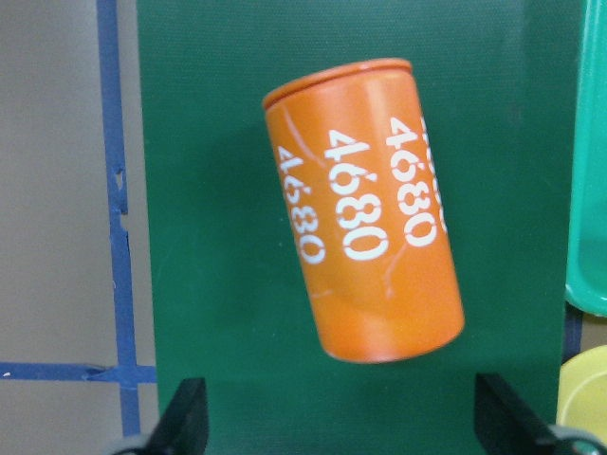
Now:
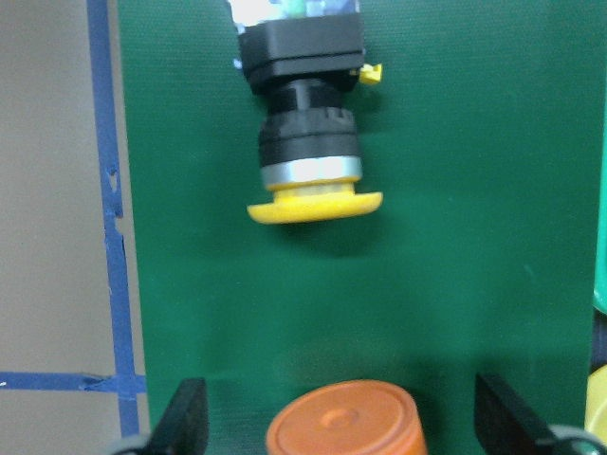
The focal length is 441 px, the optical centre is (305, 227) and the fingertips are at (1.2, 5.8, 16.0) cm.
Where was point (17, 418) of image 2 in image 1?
[20, 409]
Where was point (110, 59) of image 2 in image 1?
[118, 61]
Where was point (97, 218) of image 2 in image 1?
[103, 215]
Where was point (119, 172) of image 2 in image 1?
[126, 171]
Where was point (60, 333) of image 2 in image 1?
[63, 325]
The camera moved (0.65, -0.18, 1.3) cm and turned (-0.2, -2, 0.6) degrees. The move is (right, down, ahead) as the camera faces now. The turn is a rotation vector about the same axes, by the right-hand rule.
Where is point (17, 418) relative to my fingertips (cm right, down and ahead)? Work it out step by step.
In image 1: (20, 409)
Lens distortion: small
Corrected for the turn = (20, 409) rotated by (0.2, 2, -0.6) degrees = (44, 406)
Shift in x = 44 - 17 = 27 px
Pixels from centre = 44 - 305 = -261 px
Depth = (focal length · move right - pixels from centre · move ahead) / shift = (441 · 0.65 - (-261) · 1.3) / 27 = (286.65 - (-339.3)) / 27 = 625.95 / 27 = 23.2 cm
Right of the camera ≈ -15.3 cm
Down from the camera ≈ 10.1 cm
From the fingertips = (right, down, depth) - fingertips = (-15.3, 10.1, 23.2) - (1.2, 5.8, 16.0) = (-16.5, 4.3, 7.2) cm
Would closing now pinch that exact spot? no
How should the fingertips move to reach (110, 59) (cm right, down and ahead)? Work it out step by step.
In image 1: (118, 61)
Lens distortion: small
Corrected for the turn = (118, 61) rotated by (0.2, 2, -0.6) degrees = (134, 63)
Shift in x = 134 - 110 = 24 px
Pixels from centre = 134 - 305 = -171 px
Depth = (focal length · move right - pixels from centre · move ahead) / shift = (441 · 0.65 - (-171) · 1.3) / 24 = (286.65 - (-222.3)) / 24 = 508.95 / 24 = 21.2 cm
Right of the camera = (x - centre x) · depth / focal length = (110 - 305) · 21.2 / 441 = -9.4 cm
Down from the camera = (y - centre y) · depth / focal length = (59 - 227) · 21.2 / 441 = -8.1 cm
From the fingertips = (right, down, depth) - fingertips = (-9.4, -8.1, 21.2) - (1.2, 5.8, 16.0) = (-10.6, -13.9, 5.2) cm
Would closing now pinch that exact spot? no
